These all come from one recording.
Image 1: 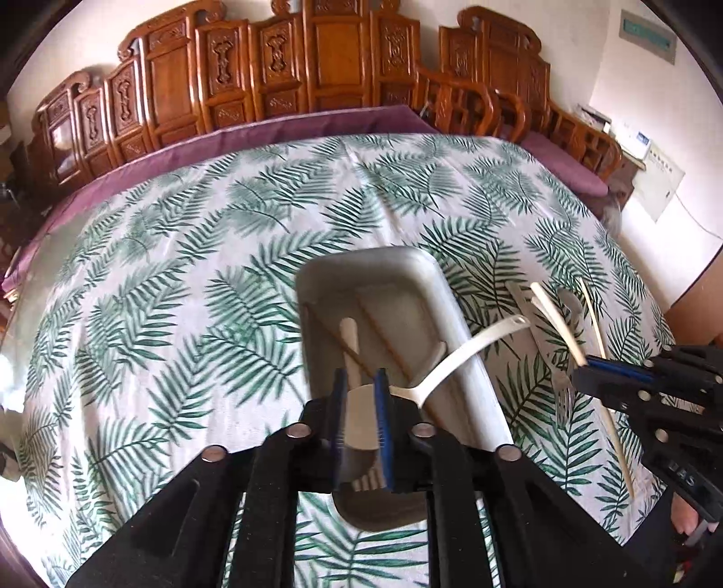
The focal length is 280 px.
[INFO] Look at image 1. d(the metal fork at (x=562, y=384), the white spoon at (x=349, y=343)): 20.7 centimetres
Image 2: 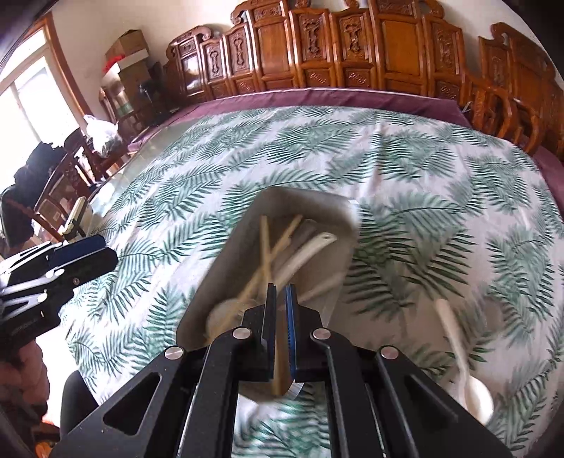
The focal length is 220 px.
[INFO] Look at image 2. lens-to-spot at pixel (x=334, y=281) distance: 22.1 centimetres
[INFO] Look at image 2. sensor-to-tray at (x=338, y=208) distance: 22.9 centimetres
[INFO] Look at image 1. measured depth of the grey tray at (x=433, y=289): 24.1 centimetres
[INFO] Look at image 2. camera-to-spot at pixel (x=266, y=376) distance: 6.6 centimetres
